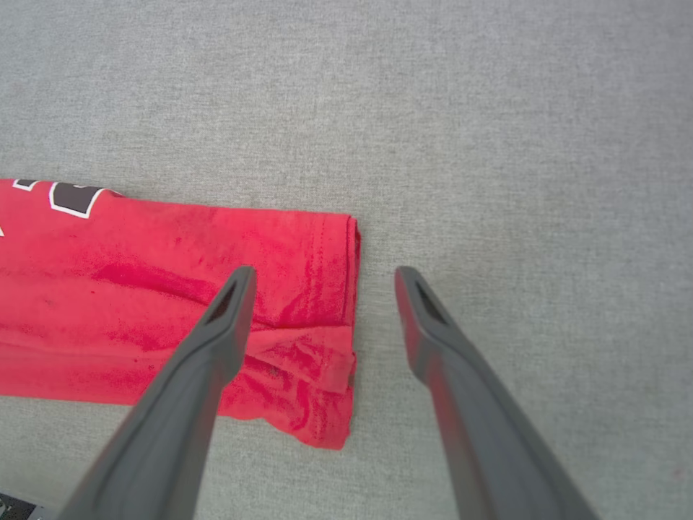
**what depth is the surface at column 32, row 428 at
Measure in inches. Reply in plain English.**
The depth of the surface at column 32, row 428 is 8.0 inches.

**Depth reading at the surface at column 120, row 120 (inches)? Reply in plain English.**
The camera is separated from the surface at column 120, row 120 by 8.6 inches.

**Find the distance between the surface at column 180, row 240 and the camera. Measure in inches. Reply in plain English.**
Looking through the camera, the surface at column 180, row 240 is about 7.2 inches away.

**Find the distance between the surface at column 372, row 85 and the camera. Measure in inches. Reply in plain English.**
The z-distance from the camera to the surface at column 372, row 85 is 8.1 inches.

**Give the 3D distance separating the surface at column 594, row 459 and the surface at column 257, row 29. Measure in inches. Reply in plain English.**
A straight line from the surface at column 594, row 459 to the surface at column 257, row 29 would be 12.0 inches long.

